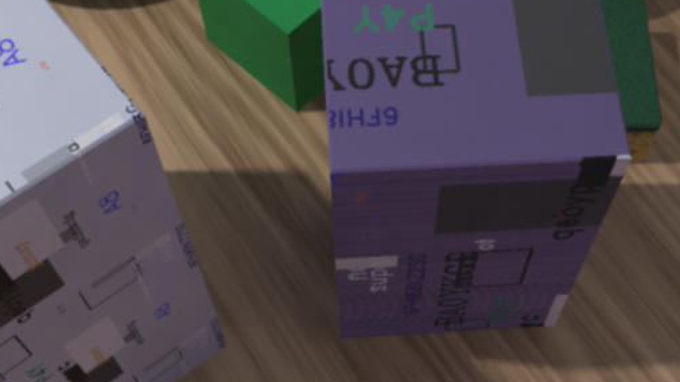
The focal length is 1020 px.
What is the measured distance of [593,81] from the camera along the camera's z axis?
0.294 meters

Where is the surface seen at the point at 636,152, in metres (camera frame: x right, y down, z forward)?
(0.125, -0.016, 0.425)

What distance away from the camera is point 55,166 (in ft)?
0.808

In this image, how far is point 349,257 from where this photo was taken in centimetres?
33.2

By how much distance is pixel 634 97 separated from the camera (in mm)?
413

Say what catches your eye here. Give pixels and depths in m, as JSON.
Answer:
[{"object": "box", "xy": [466, 149], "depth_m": 0.284}]

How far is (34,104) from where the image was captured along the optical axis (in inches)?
10.02

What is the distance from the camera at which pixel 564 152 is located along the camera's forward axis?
283 mm

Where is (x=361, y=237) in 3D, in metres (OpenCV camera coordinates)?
(0.007, 0.015, 0.319)

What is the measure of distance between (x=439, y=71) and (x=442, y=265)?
0.074m

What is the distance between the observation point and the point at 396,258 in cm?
33.4

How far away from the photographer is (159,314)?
33.9 centimetres
